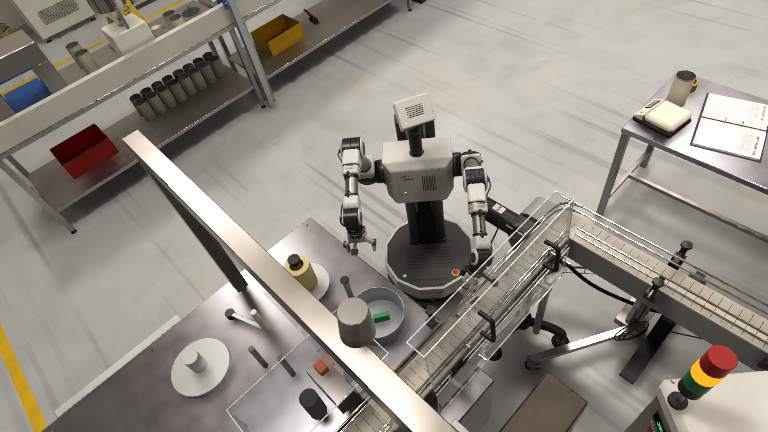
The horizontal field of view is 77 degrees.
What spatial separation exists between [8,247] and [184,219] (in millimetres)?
3034

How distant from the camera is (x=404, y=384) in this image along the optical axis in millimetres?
953

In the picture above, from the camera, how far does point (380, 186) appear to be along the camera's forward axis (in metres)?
3.72

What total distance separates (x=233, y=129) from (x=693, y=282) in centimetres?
376.3

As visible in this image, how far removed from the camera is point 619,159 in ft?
9.28

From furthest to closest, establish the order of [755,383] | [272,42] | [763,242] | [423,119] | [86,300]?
[272,42]
[86,300]
[763,242]
[423,119]
[755,383]

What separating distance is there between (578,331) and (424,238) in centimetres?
104.6

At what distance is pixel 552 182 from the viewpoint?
351.1 centimetres

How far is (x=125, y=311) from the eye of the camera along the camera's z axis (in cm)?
332.4

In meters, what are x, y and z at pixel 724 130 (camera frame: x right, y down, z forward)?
(1.791, -0.450, 2.525)

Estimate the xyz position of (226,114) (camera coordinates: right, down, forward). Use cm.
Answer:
(-150.3, -96.8, 458.1)

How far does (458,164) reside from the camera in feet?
7.40

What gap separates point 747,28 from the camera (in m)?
4.30

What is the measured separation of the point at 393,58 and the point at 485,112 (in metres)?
1.24

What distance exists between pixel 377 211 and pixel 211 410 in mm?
1918

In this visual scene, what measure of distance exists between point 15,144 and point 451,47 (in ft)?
12.13

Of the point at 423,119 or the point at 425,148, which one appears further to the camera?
the point at 425,148

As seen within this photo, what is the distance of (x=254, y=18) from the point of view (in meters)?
5.69

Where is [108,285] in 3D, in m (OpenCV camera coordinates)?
(-2.001, 0.505, 3.487)

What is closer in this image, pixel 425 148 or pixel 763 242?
pixel 425 148

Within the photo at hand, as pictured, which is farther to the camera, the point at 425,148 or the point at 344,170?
the point at 425,148

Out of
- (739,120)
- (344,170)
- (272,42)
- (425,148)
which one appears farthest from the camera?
(272,42)

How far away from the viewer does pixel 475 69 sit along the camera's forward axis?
4479mm
